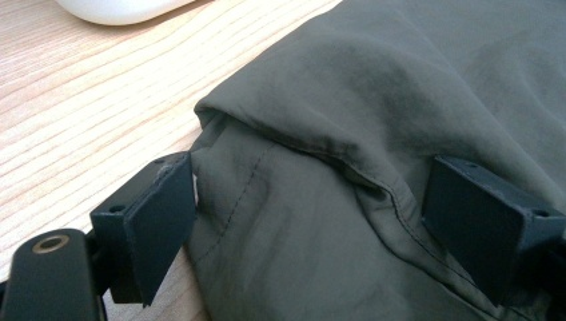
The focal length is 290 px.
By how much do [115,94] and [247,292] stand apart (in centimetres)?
10.1

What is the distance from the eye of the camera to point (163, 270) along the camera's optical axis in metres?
0.07

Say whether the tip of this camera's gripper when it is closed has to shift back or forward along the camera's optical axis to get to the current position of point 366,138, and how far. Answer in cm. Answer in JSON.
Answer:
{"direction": "back", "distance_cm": 2.8}

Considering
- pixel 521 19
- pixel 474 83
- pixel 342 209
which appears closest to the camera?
pixel 342 209

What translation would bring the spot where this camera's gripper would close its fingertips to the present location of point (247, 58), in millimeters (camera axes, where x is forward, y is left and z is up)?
(23, 26, 56)

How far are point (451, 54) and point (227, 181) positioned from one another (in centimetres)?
9.6

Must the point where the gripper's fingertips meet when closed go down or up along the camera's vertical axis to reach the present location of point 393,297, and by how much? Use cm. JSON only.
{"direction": "down", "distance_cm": 2.9}

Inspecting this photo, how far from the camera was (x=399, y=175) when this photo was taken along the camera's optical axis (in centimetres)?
8.7

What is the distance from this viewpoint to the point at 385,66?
0.08m

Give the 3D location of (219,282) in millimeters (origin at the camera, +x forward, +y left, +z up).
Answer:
(78, 17, -33)

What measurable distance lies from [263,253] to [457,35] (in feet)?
0.38

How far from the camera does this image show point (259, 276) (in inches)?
2.92

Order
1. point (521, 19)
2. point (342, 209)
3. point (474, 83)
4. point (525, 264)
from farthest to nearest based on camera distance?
point (521, 19) → point (474, 83) → point (342, 209) → point (525, 264)

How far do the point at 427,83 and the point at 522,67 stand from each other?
54 mm

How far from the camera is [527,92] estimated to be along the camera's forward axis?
0.10 metres

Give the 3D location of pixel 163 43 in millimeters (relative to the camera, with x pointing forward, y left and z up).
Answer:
(139, 57, 56)

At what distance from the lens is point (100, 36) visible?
0.455ft

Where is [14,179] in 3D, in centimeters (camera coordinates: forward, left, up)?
(10.4, 9.7, -0.7)

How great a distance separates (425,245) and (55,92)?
153 millimetres

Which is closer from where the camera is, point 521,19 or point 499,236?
point 499,236

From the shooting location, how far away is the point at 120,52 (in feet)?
0.44

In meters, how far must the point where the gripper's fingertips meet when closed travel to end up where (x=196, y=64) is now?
0.07

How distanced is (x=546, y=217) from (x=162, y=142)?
0.382 ft

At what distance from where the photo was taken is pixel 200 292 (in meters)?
0.08

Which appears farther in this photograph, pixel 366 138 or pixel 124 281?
pixel 366 138

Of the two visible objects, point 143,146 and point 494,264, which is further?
point 143,146

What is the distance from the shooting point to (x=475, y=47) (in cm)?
11.3
